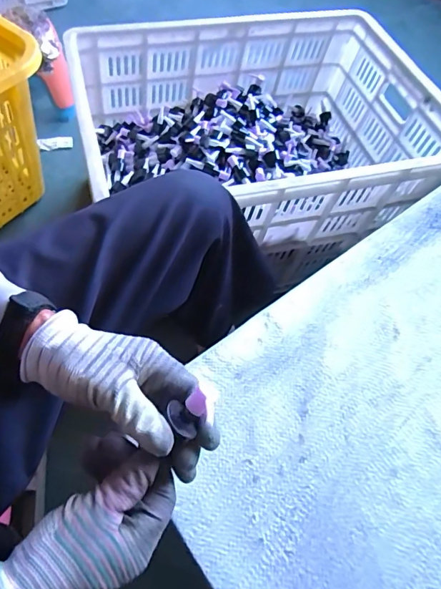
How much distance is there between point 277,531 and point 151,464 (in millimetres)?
152

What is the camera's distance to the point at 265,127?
2.930 ft

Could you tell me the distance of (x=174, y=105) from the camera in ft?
3.16

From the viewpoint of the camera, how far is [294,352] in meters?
0.49

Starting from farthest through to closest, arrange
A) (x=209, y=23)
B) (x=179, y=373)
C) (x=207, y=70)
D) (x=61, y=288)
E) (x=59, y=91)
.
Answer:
(x=59, y=91), (x=207, y=70), (x=209, y=23), (x=61, y=288), (x=179, y=373)

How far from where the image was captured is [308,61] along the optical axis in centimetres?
98.2

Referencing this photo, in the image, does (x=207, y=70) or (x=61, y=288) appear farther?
(x=207, y=70)

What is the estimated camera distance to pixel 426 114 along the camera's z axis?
2.733ft

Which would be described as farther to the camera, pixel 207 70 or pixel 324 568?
pixel 207 70

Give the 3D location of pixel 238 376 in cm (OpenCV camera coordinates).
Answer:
(1.6, 8.3, 46.7)

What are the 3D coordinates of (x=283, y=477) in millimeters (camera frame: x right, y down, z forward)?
(55, 168, 429)

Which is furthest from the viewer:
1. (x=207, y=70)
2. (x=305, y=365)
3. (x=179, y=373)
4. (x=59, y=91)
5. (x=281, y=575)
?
(x=59, y=91)

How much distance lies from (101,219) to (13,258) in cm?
10.2

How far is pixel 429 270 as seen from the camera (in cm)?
57.4

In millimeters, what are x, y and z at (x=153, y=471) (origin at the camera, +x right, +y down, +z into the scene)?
(-53, 128, 328)

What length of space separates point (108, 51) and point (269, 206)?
1.545 ft

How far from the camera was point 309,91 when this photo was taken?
1090mm

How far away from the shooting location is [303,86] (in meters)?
1.07

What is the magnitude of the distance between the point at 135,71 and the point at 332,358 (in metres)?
0.73

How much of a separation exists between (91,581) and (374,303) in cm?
40.8

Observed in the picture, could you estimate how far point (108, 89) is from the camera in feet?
2.84

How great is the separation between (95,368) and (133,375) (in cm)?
3.0

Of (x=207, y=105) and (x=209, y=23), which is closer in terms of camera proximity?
(x=209, y=23)
